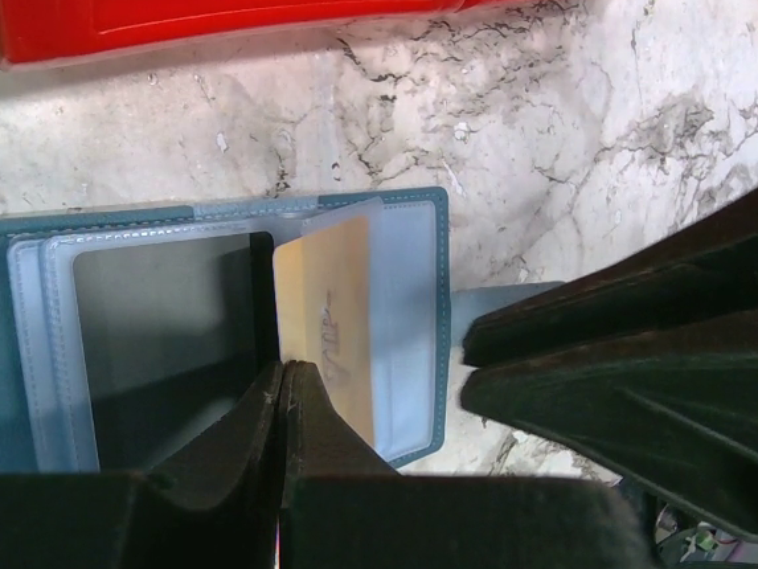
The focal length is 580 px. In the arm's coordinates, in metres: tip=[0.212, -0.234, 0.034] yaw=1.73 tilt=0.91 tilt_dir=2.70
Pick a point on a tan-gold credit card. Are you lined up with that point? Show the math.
Tan-gold credit card: at (323, 267)
Spot straight below the gripper: (238, 353)
Error right in the image ≈ 0.017 m
Error up in the image ≈ 0.026 m
Image right, in the arm's axes = (cos(yaw), sin(yaw)) = (cos(1.73), sin(1.73)) = (-0.159, 0.987)
Image up, in the arm's axes = (-sin(yaw), cos(yaw)) = (-0.987, -0.159)
Move = error right × image right + error up × image up = 0.017 × (-0.159, 0.987) + 0.026 × (-0.987, -0.159) = (-0.028, 0.013) m
Goal = tip + move = (0.212, -0.234) + (-0.028, 0.013) = (0.184, -0.221) m
Distance to move = √((-0.028)² + 0.013²) = 0.031 m
Lined up (within 0.02 m)? 0.031 ≥ 0.02, so no
